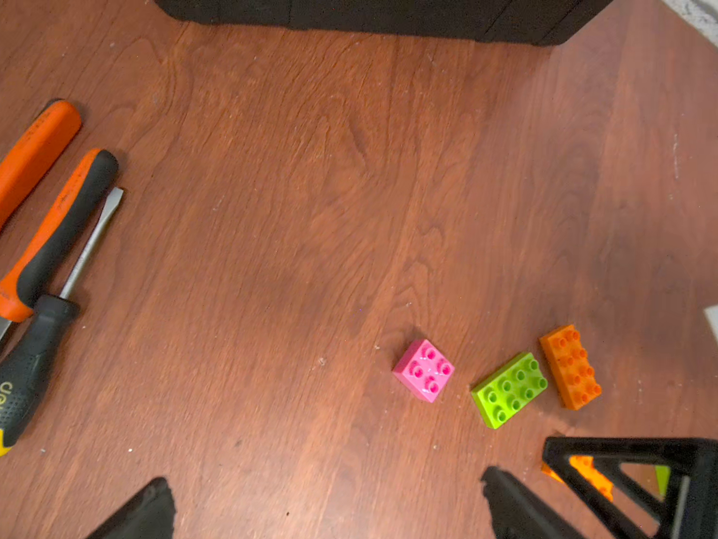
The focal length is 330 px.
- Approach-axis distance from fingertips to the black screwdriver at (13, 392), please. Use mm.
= 74
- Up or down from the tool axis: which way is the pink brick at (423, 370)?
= down
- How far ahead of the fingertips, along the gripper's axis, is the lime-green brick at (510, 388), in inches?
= 6.0
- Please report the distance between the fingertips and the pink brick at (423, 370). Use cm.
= 16.4
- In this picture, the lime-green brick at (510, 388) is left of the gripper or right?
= right
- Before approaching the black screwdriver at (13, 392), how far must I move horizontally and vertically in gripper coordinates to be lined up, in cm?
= 17.3 to the left / 3.3 down
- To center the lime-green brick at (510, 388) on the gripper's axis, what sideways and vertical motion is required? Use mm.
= 151 to the right / 100 down
